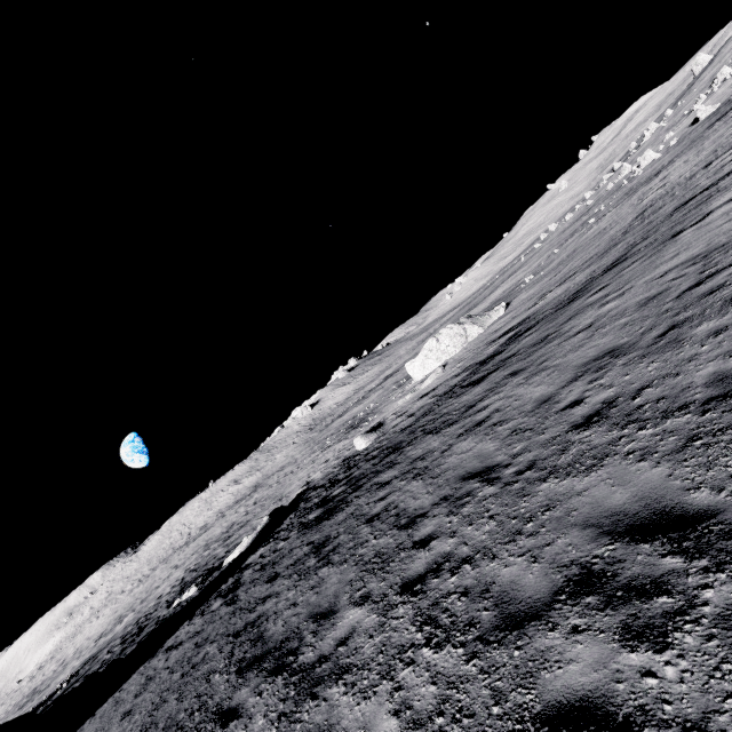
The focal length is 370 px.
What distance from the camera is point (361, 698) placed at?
4410 mm

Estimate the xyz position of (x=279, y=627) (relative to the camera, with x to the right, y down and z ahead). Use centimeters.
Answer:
(-182, 550, 770)

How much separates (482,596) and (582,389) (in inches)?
204

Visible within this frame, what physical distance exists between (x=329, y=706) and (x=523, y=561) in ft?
10.1

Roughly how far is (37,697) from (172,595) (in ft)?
113

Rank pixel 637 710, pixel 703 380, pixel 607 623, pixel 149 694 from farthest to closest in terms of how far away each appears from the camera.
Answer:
1. pixel 149 694
2. pixel 703 380
3. pixel 607 623
4. pixel 637 710

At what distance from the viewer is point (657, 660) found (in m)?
2.72

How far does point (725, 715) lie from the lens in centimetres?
224

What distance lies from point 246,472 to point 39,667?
151ft

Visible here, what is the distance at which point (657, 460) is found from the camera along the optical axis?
4500 mm

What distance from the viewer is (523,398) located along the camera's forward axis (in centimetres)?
985

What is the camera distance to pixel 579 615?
11.3 feet

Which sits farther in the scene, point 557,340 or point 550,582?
point 557,340

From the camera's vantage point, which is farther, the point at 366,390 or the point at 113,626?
the point at 366,390

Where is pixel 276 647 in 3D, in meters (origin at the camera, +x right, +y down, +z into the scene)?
(-1.71, 5.37, 6.97)

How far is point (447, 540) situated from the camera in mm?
6211

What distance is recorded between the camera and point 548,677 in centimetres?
315

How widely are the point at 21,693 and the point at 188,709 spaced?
8400cm

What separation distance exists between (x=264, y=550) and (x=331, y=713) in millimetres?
12322

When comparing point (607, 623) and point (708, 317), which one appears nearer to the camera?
point (607, 623)

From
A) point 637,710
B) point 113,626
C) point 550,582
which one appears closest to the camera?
point 637,710

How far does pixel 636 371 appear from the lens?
6.82 meters

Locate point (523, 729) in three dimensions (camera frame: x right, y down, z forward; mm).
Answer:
(1261, 2913, 2936)
